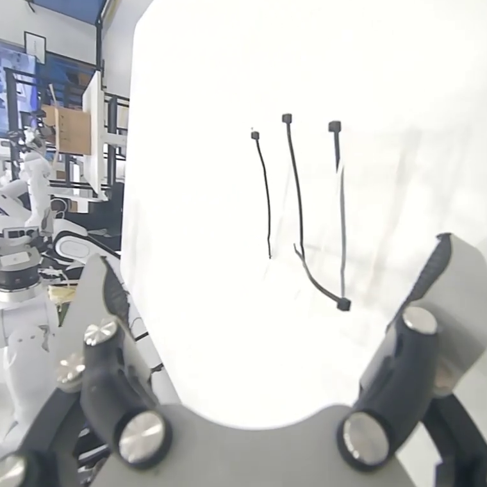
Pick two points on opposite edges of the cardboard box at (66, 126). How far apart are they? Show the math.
Actual span ≈ 23.7 cm
Edge pixels: (66, 108), (66, 153)
Apparent span = 153 - 108 = 45 px
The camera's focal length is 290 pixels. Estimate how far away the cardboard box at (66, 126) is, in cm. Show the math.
Depth = focal length * actual span / apparent span = 290 * 23.7 / 45 = 152.7 cm
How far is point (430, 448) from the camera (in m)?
0.134
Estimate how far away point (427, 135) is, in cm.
13.7
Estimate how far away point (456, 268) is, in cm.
7.7
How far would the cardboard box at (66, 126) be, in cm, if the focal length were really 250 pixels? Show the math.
Depth = focal length * actual span / apparent span = 250 * 23.7 / 45 = 131.7 cm
